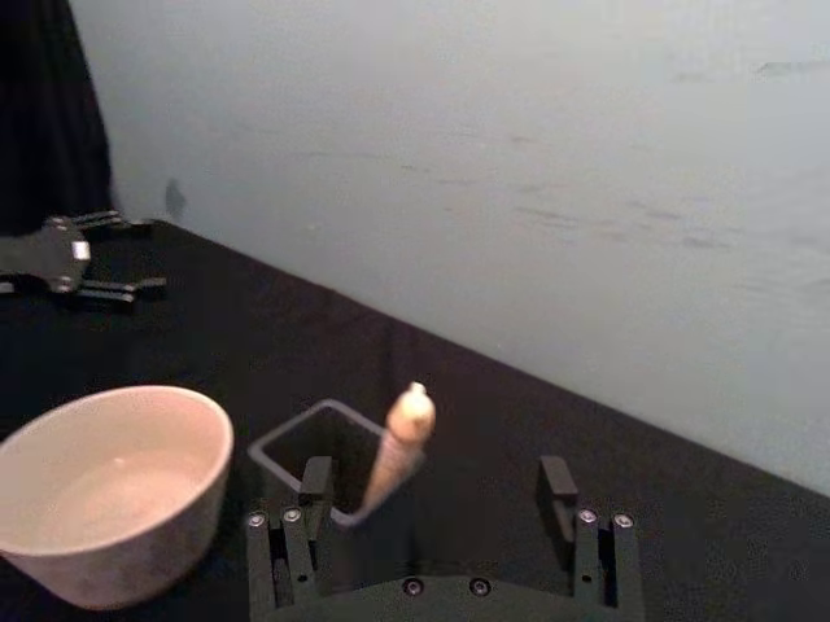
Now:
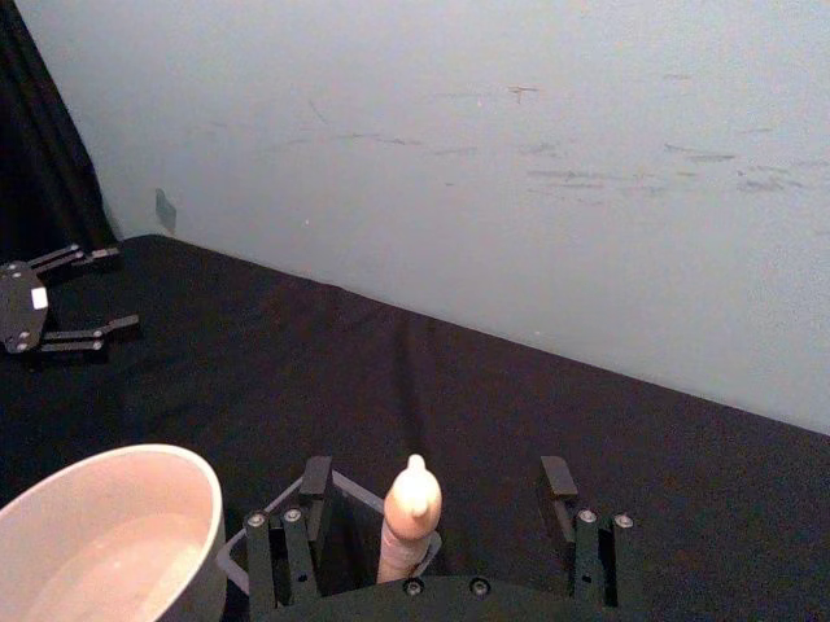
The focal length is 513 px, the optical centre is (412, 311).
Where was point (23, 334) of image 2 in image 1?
[65, 278]
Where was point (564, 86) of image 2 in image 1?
[553, 141]
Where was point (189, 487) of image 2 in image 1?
[204, 431]
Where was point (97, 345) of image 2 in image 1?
[129, 298]
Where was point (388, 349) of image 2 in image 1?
[373, 347]
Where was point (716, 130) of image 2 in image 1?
[668, 193]
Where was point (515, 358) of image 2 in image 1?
[485, 367]
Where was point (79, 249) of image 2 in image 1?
[117, 215]
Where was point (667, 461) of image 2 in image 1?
[603, 462]
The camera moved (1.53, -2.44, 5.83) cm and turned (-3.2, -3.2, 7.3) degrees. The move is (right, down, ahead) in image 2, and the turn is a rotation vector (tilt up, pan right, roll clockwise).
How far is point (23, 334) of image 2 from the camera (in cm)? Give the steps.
Match in image 1: (65, 278)
Lens distortion: small
Corrected for the turn = (65, 278) rotated by (3.2, 3.2, -7.3) degrees = (101, 292)
Disparity in x = 101 − 23 = 78 px
Pixels from centre = 101 − 412 = -311 px
Depth = (focal length × move right − pixels from centre × move ahead) / disparity = (513 × 1.53 − (-311) × 5.83) / 78 = (784.89 − (-1813.13)) / 78 = 2598.02 / 78 = 33.3 cm
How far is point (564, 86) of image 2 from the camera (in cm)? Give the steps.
Match in image 1: (553, 141)
Lens distortion: small
Corrected for the turn = (553, 141) rotated by (3.2, 3.2, -7.3) degrees = (562, 86)
Disparity in x = 562 − 564 = -2 px, too small to triangulate
Estimated depth ≈ 34.7 cm
